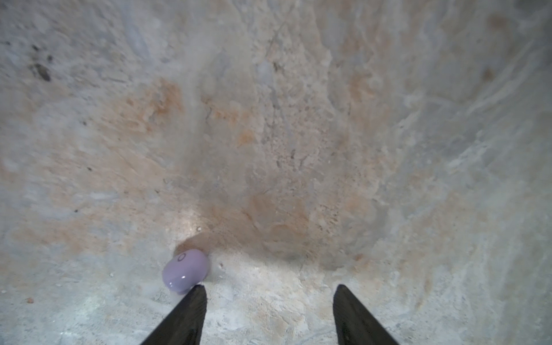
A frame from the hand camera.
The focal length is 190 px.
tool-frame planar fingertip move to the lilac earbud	Left by 38 millimeters, up by 11 millimeters
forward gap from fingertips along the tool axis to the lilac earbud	6 millimeters
